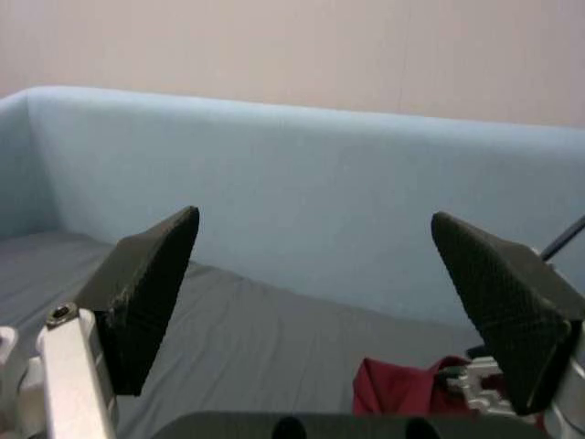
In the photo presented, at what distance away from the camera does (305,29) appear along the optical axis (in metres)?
0.795

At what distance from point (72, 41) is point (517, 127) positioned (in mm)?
1272

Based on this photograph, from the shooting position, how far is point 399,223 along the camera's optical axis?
2.175 feet

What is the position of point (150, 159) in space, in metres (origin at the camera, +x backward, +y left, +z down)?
(-0.803, 0.379, -0.128)

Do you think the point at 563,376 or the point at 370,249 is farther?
the point at 370,249

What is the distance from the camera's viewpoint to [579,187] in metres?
0.578

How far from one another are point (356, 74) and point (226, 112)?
352 millimetres

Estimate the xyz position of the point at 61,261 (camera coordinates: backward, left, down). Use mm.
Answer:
(-720, 559, 72)

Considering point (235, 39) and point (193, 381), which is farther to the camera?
point (235, 39)

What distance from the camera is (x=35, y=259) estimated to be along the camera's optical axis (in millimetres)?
719

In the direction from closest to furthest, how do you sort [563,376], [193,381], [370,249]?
[563,376]
[193,381]
[370,249]

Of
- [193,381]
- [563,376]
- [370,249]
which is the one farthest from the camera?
[370,249]

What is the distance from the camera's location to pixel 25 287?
60.9cm

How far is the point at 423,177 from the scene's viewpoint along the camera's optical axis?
643 mm

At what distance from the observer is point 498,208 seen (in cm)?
61.4

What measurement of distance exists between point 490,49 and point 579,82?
0.660ft

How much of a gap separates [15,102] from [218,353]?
869 millimetres

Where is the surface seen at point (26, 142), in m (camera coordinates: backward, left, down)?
(-0.871, 0.779, -0.178)

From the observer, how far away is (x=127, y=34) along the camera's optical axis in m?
0.910

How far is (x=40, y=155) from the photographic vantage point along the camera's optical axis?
891mm

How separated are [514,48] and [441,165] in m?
0.312

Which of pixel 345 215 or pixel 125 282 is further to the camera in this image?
pixel 345 215

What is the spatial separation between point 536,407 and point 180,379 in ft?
1.541
